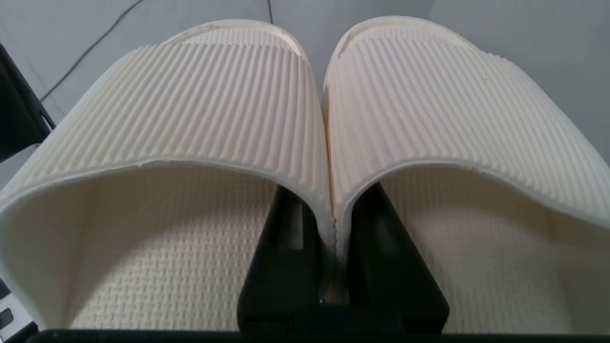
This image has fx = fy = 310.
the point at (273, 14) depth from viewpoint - 0.520 m
